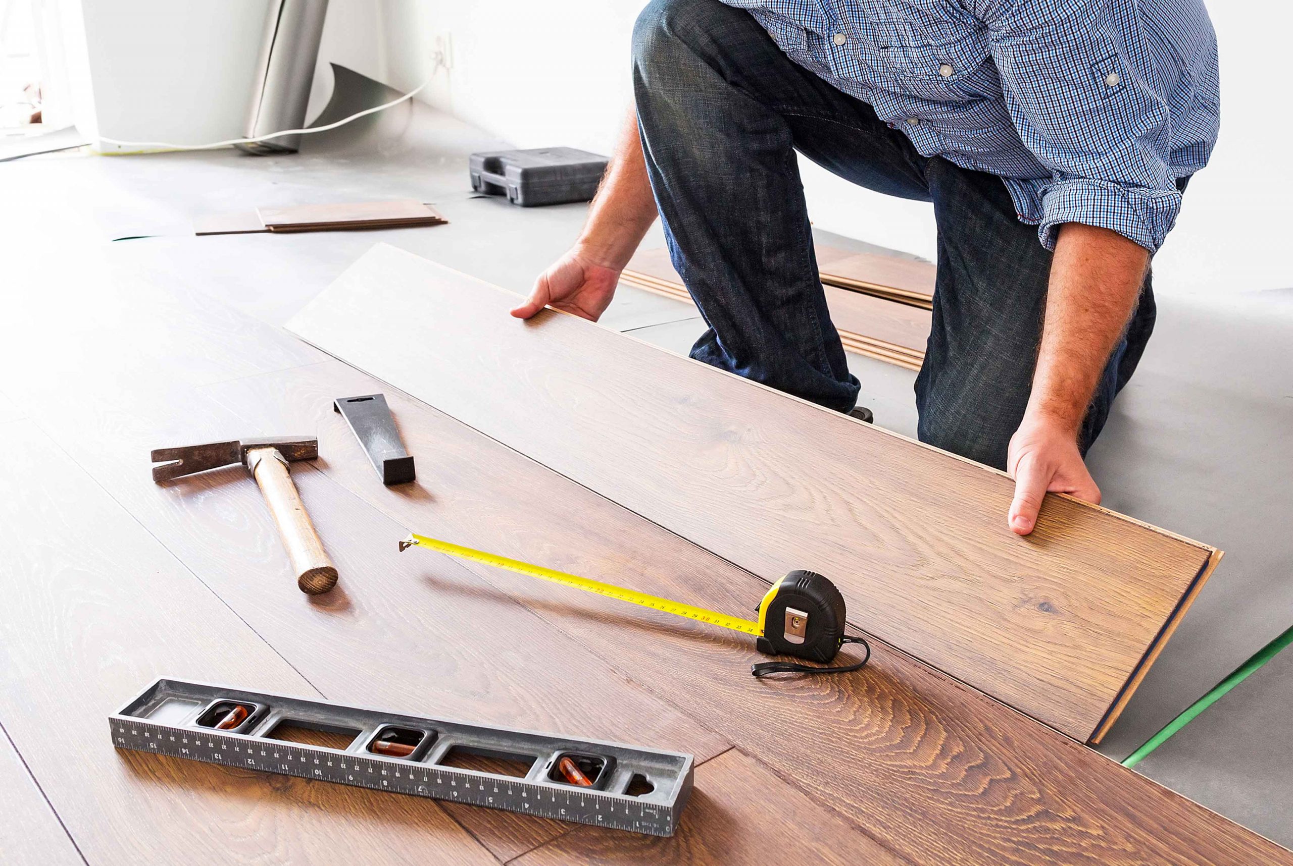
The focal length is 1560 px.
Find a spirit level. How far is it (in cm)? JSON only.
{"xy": [412, 756], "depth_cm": 121.4}
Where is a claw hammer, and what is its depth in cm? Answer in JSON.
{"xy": [270, 487], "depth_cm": 158.9}
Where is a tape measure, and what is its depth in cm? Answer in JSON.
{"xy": [776, 626], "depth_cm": 136.4}
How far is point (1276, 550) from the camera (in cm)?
167.2
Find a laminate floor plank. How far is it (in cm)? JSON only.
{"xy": [788, 491], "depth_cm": 153.3}
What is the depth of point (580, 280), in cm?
192.7
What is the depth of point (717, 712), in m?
1.31
